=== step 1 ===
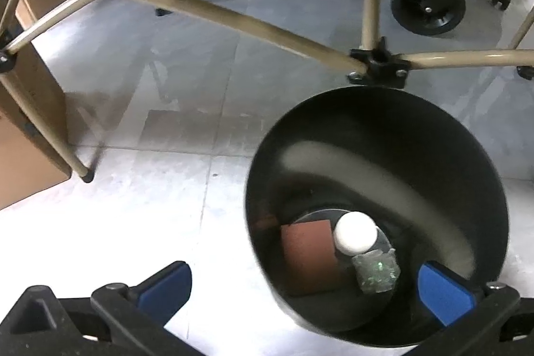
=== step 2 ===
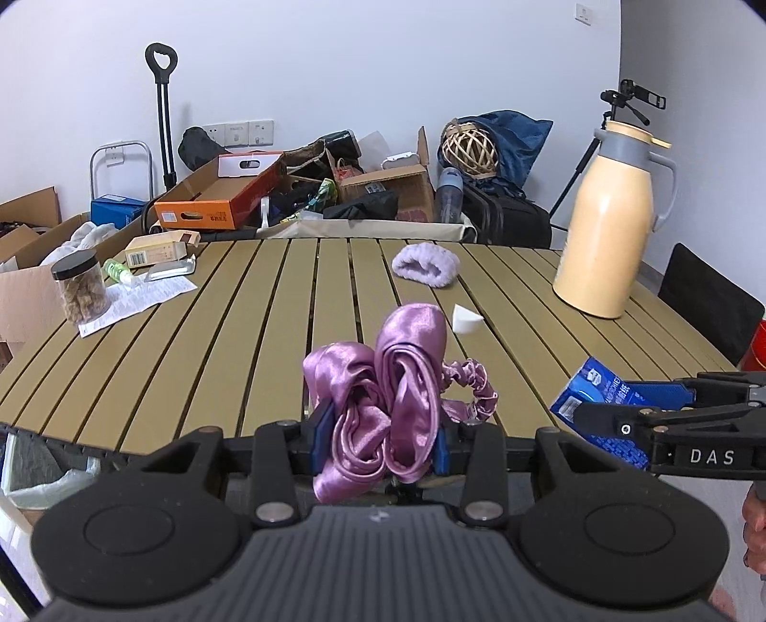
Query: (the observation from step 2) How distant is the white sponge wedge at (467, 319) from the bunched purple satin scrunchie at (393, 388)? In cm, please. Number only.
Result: 33.6
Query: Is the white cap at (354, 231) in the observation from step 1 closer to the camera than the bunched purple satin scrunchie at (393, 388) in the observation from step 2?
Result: no
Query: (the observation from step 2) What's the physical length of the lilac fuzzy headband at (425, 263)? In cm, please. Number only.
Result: 9.9
